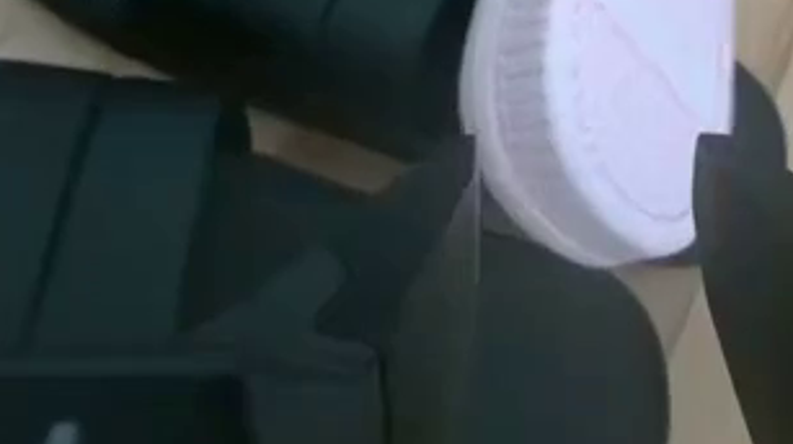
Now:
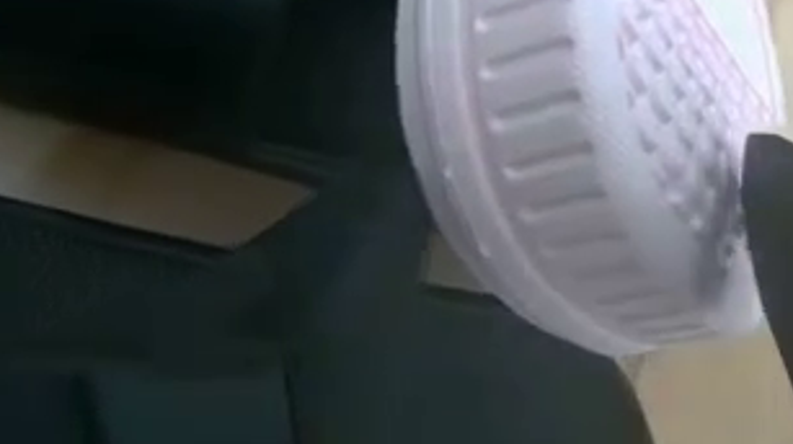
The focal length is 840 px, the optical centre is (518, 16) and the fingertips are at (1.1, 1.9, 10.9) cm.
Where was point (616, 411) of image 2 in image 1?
[625, 315]
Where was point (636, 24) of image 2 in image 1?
[596, 86]
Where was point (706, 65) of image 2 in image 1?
[659, 107]
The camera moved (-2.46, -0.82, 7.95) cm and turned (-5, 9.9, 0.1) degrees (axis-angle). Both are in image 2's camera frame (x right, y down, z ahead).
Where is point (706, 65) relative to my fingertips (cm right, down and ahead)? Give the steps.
In image 1: (659, 107)
Lens distortion: small
Corrected for the turn = (659, 107) rotated by (5, -9.9, -0.1) degrees = (512, 32)
Disparity in x = 512 - 706 = -194 px
Pixels from centre = 512 - 518 = -6 px
Depth = (focal length * move right - pixels from centre * move ahead) / disparity = (840 * (-2.46) - (-6) * 7.95) / (-194) = (-2066.4 - (-47.7)) / (-194) = -2018.7 / (-194) = 10.4 cm
Right of the camera = (x - centre x) * depth / focal length = (706 - 518) * 10.4 / 840 = 2.3 cm
Down from the camera = (y - centre y) * depth / focal length = (65 - 16) * 10.4 / 840 = 0.6 cm
Offset = (right, down, depth) - fingertips = (2.3, 0.6, 10.4) - (1.1, 1.9, 10.9) = (1.2, -1.3, -0.5) cm
Would closing now pinch that exact spot? maybe
